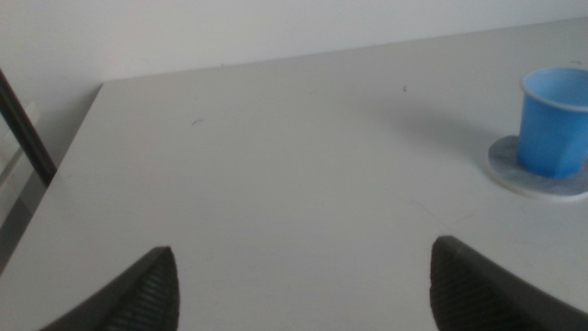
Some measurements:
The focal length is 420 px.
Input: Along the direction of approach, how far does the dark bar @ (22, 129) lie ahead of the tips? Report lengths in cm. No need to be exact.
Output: 32 cm
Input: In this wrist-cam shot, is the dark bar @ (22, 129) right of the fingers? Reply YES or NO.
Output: NO
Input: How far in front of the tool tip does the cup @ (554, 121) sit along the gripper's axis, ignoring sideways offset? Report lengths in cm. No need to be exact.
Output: 22 cm
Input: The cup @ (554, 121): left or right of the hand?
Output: right
